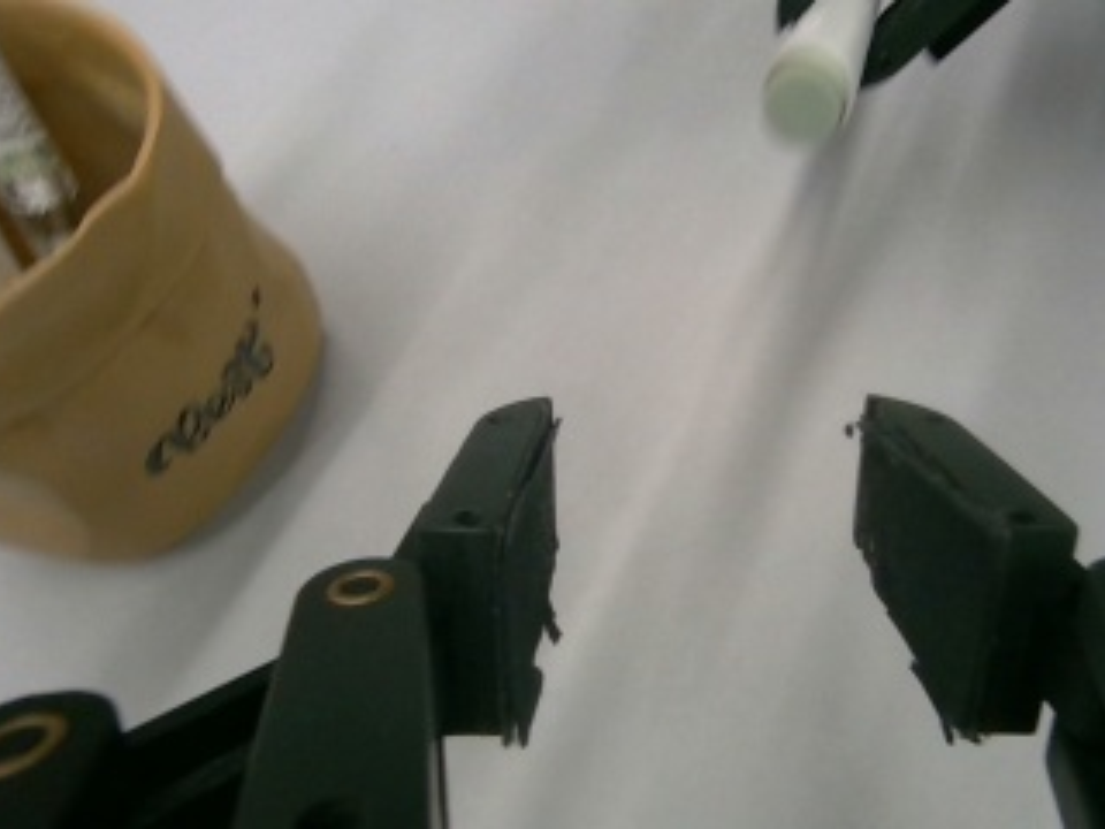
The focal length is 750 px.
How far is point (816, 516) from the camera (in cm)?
17.6
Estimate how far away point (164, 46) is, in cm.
22.5
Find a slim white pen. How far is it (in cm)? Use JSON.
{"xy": [813, 77], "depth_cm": 14.6}
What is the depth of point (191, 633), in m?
0.162
